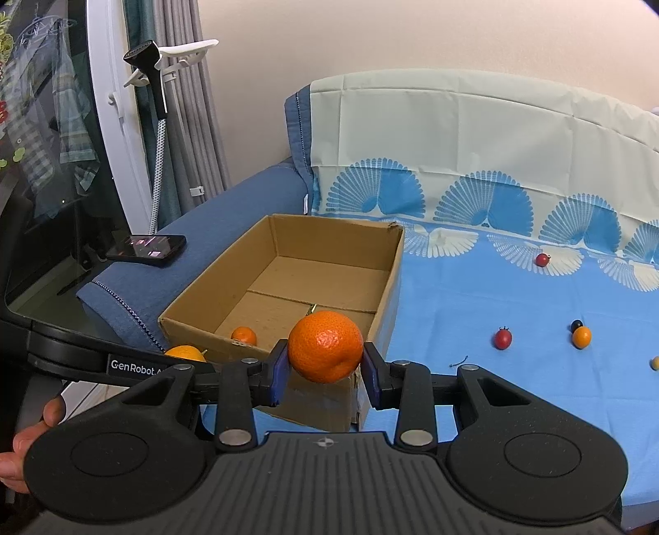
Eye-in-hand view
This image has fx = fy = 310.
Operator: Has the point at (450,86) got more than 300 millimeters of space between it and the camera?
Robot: yes
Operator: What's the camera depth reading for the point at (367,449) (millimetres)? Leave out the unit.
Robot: 54
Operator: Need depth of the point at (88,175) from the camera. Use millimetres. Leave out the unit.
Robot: 1129
